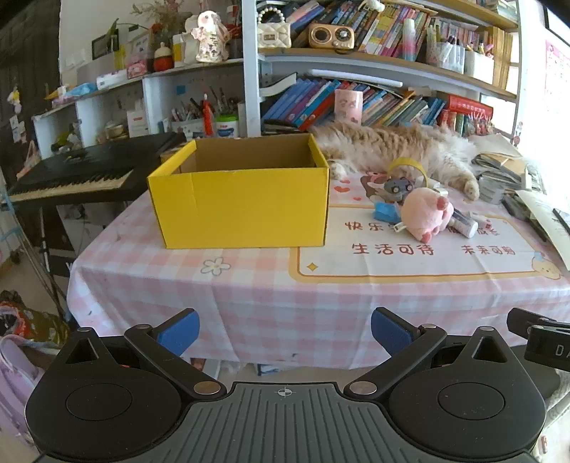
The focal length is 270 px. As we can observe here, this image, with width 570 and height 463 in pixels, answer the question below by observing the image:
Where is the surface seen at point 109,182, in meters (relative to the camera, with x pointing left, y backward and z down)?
(0.495, -0.611, -0.175)

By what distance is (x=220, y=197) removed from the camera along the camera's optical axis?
0.329 meters

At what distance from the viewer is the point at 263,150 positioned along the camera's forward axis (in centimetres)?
49.4

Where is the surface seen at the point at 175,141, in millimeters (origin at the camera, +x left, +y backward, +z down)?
(364, -771, -339)

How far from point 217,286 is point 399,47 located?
34.35 inches

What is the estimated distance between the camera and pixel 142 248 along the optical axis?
0.377m

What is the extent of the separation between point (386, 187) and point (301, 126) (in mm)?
462

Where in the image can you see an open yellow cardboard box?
[242,207]

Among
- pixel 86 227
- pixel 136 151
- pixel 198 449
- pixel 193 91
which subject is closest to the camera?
pixel 198 449

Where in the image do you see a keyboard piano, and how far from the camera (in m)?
(82,171), 0.693 m

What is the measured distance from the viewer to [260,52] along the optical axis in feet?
2.084

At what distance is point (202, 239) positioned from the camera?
367 mm

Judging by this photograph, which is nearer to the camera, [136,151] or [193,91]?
[136,151]

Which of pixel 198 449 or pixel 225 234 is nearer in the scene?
pixel 198 449

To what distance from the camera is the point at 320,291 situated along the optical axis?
0.312 m

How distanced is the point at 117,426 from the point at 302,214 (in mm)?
323

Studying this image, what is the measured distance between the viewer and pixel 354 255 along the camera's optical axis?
364mm

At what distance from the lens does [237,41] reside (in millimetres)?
664

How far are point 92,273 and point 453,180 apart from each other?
824 millimetres
